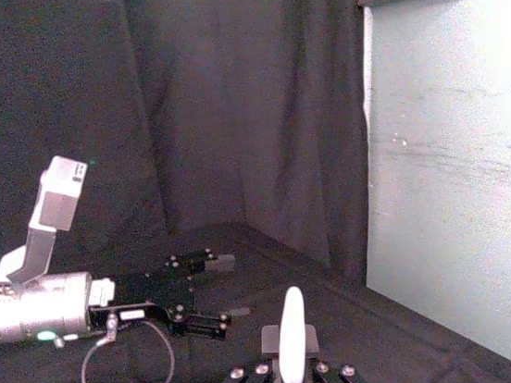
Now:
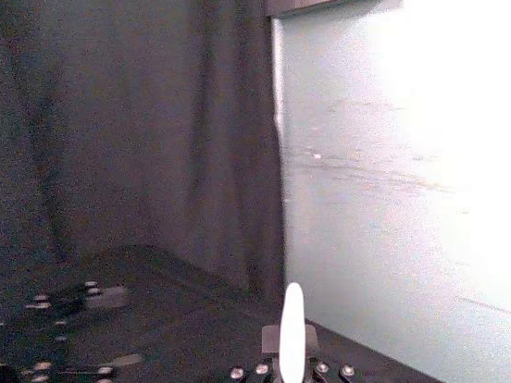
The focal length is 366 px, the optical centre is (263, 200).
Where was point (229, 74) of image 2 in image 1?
[319, 64]
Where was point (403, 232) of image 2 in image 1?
[492, 221]
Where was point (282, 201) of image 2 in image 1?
[367, 186]
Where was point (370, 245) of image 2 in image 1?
[456, 232]
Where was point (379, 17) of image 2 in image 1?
[478, 0]
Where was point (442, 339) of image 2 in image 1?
out of view
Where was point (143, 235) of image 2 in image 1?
[237, 213]
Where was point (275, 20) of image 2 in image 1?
[366, 9]
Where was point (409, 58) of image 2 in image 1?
[510, 42]
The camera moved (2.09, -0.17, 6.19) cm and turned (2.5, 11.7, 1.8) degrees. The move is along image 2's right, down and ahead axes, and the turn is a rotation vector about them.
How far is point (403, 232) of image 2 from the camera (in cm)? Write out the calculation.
Same point in image 1: (492, 221)
Lens distortion: small
Corrected for the turn = (492, 221) rotated by (-2.5, -11.7, -1.8) degrees = (400, 229)
Shift in x = 400 - 403 = -3 px, too small to triangulate
Depth by eye ≈ 70.7 cm
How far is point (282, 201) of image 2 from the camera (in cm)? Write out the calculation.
Same point in image 1: (367, 186)
Lens distortion: small
Corrected for the turn = (367, 186) rotated by (-2.5, -11.7, -1.8) degrees = (289, 200)
Shift in x = 289 - 282 = 7 px, too small to triangulate
Depth by eye ≈ 87.5 cm
